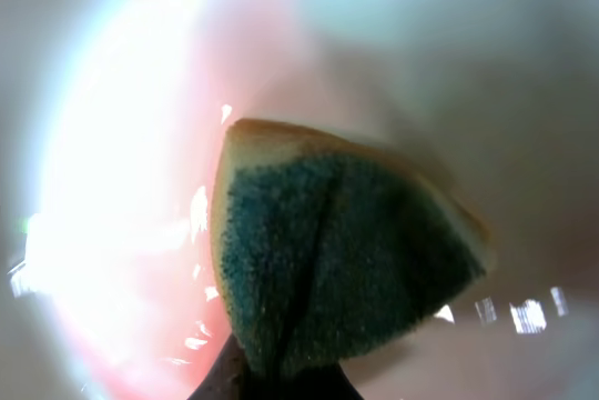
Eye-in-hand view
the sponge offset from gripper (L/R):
0.7 inches right.
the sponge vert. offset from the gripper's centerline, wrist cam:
1.1 inches up.
